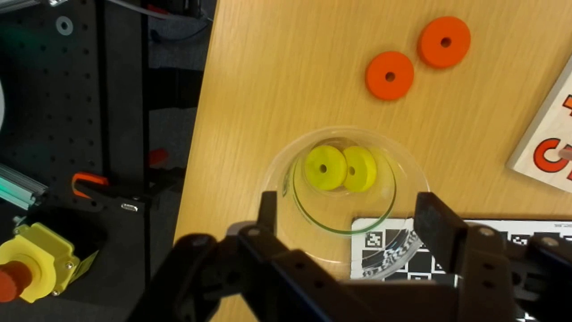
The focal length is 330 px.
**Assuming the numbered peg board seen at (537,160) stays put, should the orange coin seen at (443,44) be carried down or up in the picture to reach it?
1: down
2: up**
1

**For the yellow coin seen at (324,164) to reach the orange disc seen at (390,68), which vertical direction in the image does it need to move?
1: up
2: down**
1

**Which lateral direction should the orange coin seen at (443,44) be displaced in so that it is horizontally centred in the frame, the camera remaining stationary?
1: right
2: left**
2

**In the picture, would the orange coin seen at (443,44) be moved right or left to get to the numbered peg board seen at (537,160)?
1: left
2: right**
2

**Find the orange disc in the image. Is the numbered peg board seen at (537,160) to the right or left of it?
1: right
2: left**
1

